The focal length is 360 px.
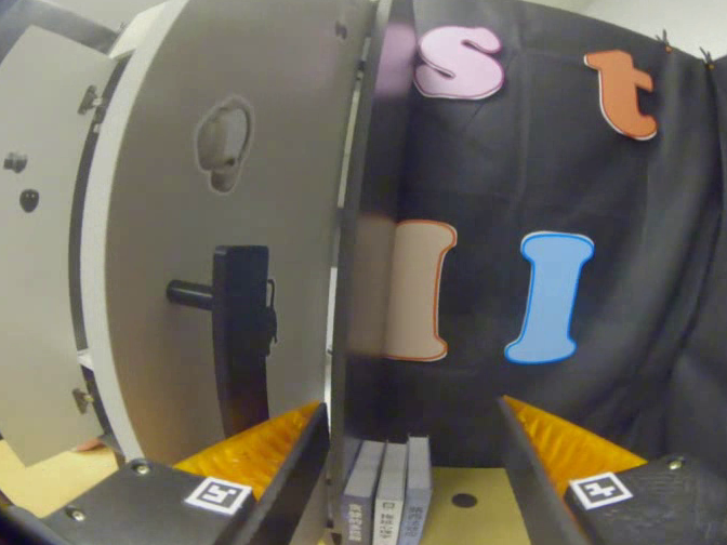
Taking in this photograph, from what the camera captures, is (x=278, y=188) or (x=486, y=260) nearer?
(x=278, y=188)

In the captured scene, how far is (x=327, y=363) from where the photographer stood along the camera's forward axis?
13.59 inches

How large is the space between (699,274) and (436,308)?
0.65 metres

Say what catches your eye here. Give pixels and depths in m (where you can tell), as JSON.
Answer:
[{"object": "small books", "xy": [385, 514], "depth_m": 0.359}, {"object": "handle", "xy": [240, 329]}]

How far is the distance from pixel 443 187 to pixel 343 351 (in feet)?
1.46

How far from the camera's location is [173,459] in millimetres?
134

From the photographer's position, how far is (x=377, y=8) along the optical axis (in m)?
0.29

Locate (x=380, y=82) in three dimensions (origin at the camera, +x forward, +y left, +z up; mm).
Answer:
(321, -12, 231)

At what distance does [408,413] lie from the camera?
2.357 ft

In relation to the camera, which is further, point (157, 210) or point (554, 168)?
point (554, 168)

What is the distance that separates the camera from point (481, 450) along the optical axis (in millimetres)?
709

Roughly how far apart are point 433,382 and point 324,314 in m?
0.47

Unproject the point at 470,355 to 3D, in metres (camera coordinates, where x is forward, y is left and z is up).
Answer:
(0.677, -0.218, -0.198)

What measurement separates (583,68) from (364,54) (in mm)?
611

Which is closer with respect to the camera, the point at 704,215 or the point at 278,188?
the point at 278,188

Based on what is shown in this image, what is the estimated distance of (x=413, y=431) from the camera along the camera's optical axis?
0.72m

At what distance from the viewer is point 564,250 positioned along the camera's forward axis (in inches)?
24.14

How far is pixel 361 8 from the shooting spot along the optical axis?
266 millimetres
